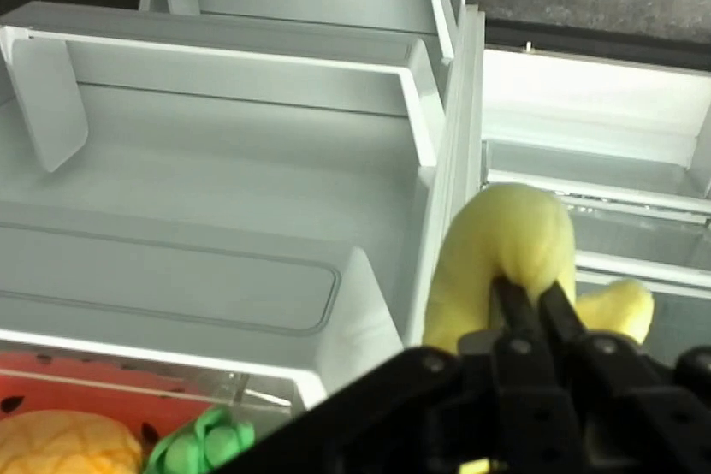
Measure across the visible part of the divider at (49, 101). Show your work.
Physical size ≈ 13.0 cm
Edge pixels: (28, 31), (68, 159)
Size in pixels = √((68 − 28)² + (159 − 31)²) = 134 px
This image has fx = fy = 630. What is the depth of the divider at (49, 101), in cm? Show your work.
Depth = focal length × physical size / size in pixels = 630 × 13.0 / 134 = 61.1 cm
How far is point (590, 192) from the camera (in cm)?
113.4
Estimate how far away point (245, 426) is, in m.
0.273
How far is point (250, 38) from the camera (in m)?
0.563
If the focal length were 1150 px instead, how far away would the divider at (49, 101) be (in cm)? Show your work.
Depth = focal length × physical size / size in pixels = 1150 × 13.0 / 134 = 111.6 cm
